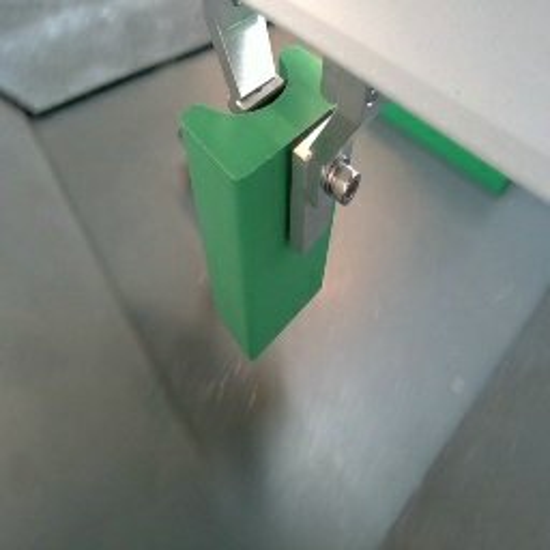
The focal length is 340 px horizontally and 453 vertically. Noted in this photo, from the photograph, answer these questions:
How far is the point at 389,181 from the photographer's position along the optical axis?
381 millimetres

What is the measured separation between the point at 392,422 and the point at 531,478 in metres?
0.08

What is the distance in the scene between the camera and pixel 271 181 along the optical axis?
13.4cm

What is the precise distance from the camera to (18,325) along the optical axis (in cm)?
20.4

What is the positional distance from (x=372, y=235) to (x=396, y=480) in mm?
176

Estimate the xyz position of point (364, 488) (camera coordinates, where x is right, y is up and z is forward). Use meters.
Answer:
(0.065, -0.109, 0.227)

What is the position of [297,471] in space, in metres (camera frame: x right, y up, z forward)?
(0.020, -0.102, 0.231)

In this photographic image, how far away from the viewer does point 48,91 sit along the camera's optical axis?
423 mm

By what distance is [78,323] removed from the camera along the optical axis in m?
0.23

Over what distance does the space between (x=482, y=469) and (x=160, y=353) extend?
233mm

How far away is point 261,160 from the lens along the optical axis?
0.13 metres

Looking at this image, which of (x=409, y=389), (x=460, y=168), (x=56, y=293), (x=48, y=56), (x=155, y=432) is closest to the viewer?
(x=155, y=432)

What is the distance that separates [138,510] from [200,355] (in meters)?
0.11

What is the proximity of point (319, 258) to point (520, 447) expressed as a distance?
0.15 m

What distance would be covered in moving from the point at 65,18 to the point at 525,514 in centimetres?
58.5

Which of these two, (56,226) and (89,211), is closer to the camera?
(56,226)

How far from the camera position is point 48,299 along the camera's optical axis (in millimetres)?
232

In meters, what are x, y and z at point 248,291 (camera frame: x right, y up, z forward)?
(-0.010, -0.006, 0.161)

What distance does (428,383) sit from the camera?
26.4 centimetres

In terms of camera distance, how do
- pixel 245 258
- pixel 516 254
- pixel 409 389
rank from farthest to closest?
pixel 516 254 > pixel 409 389 > pixel 245 258

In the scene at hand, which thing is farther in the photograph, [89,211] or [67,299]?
[89,211]

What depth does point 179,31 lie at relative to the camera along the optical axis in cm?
49.6

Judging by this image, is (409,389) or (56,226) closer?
(409,389)
